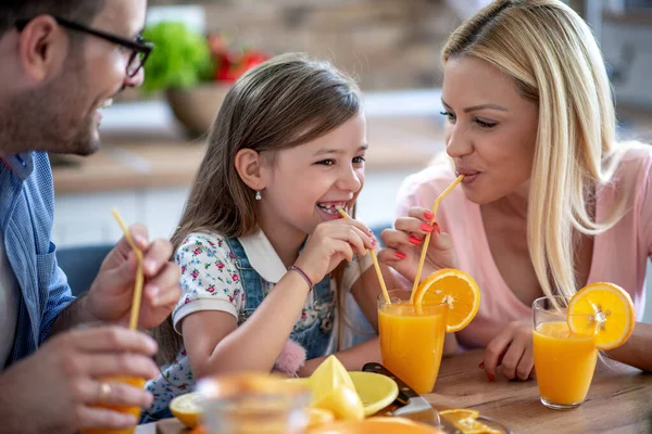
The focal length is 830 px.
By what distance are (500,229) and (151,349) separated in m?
1.10

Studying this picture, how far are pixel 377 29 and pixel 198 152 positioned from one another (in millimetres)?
1302

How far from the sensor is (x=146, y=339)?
3.35ft

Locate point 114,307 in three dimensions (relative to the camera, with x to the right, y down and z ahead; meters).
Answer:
(-0.33, 0.14, 1.29)

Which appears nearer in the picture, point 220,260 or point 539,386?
point 539,386

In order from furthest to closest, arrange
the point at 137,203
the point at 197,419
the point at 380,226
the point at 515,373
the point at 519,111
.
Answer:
the point at 137,203, the point at 380,226, the point at 519,111, the point at 515,373, the point at 197,419

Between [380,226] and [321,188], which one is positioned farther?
[380,226]

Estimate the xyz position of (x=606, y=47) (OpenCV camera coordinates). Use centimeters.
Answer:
(127, -77, 377)

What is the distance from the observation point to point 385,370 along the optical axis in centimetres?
134

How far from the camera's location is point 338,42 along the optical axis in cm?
401

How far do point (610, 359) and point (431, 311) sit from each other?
36 cm

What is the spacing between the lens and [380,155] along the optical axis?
10.1 ft

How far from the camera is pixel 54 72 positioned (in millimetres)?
1216

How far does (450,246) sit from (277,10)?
2487mm

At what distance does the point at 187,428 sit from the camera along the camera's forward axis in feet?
3.87

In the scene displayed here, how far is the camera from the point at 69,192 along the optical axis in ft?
9.09

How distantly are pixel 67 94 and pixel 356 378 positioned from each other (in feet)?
1.98

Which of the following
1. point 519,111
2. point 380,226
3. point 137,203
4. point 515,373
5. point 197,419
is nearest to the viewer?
point 197,419

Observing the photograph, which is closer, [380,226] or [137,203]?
[380,226]

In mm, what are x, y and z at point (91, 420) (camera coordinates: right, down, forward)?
(-288, 250, 1022)

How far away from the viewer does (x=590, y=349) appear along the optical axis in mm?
1298

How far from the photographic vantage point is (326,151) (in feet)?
5.44

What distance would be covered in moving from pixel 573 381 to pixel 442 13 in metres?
3.08
